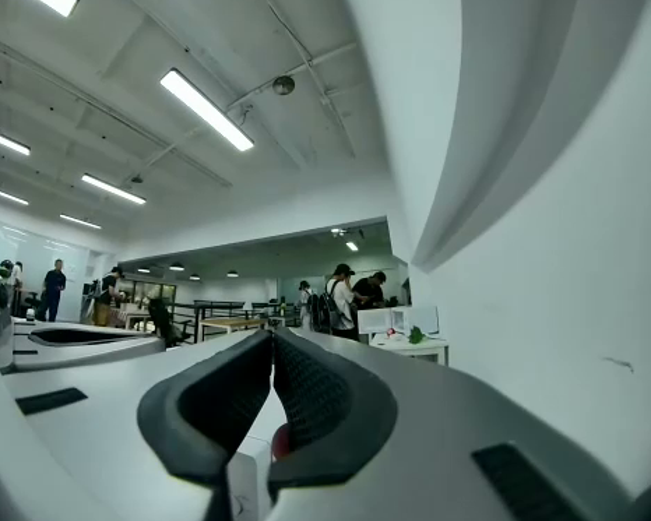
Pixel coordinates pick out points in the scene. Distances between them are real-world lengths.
Operator: Let me check the distance from pixel (x=289, y=179) to pixel (x=194, y=108). No need to be exact.
Robot: Roughly 1.9 m in a straight line.
Operator: Estimate depth: pixel (x=171, y=235). No need to be exact.
Robot: The depth is 3.9 m.
Operator: Between pixel (x=439, y=347) and pixel (x=433, y=73), which is nearer the lens?
Robot: Pixel (x=433, y=73), by the look of it.
Operator: From pixel (x=97, y=200), how far is pixel (x=171, y=235)? No need to be exact.
Robot: 2.9 m
Operator: Now determine: pixel (x=270, y=280) or pixel (x=194, y=108), which is farther from the camera?
Robot: pixel (x=270, y=280)
Operator: Could you estimate how far pixel (x=97, y=200) is from the camera? No need to be exact.
Robot: Estimated at 3.5 m.
Operator: 7 m: is pixel (x=289, y=179) farther than that from the camera? Answer yes or no.
Robot: no
